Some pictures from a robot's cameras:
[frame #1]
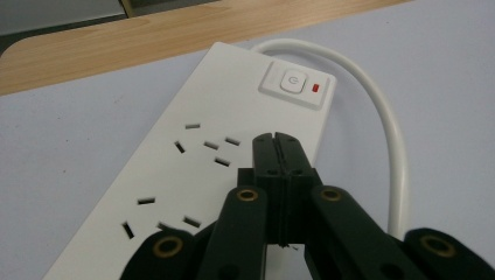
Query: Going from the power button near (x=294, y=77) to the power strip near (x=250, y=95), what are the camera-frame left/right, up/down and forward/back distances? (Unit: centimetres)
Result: 3 centimeters left, then 1 centimeter down, then 0 centimeters back
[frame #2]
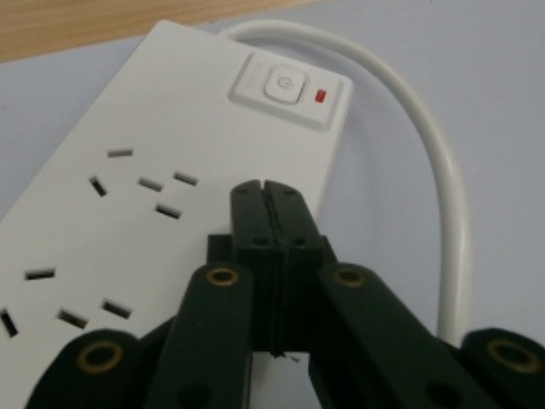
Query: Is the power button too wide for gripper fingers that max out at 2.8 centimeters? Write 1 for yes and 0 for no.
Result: 0
